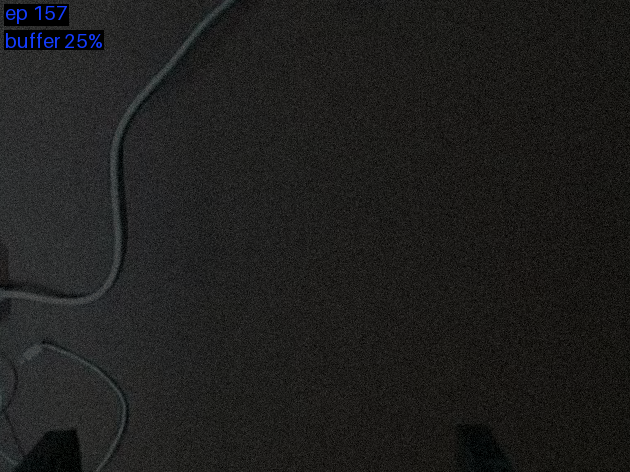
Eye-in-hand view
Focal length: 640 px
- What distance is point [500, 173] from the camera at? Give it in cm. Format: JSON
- {"result_cm": 61.4}
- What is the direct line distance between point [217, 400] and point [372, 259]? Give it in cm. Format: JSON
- {"result_cm": 21.6}
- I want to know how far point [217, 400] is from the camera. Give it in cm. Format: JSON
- {"result_cm": 66.1}
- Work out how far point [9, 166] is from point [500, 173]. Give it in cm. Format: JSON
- {"result_cm": 47.9}
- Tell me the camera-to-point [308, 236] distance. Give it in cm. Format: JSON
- {"result_cm": 62.8}
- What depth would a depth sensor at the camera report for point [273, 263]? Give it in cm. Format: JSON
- {"result_cm": 63.3}
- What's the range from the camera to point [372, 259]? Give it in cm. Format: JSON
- {"result_cm": 63.1}
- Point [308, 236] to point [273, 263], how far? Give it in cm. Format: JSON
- {"result_cm": 4.4}
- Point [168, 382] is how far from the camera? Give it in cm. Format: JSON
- {"result_cm": 65.8}
